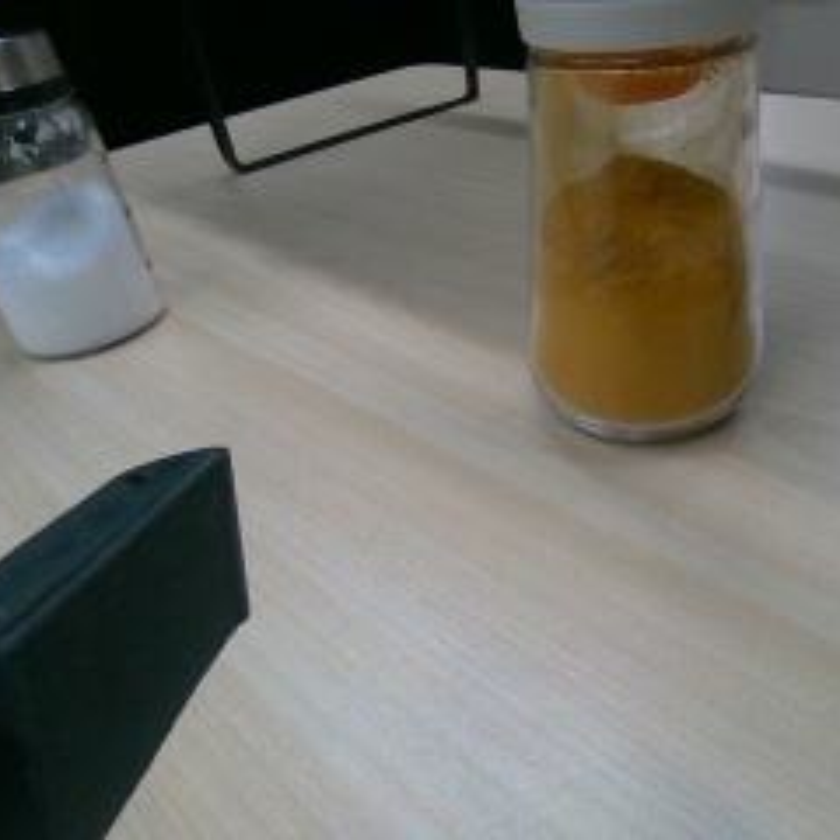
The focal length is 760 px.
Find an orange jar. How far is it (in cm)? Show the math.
Pixel: (649, 218)
Opposite edges: (533, 220), (750, 220)
Size in pixels = 750 - 533 = 217 px
Actual size: about 6.1 cm
Depth = focal length * actual size / size in pixels = 760 * 6.1 / 217 = 21.4 cm
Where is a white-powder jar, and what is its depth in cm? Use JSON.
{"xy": [26, 194], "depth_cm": 28.3}
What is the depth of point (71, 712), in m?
0.06
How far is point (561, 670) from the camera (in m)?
0.17
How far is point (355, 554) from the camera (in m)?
0.21
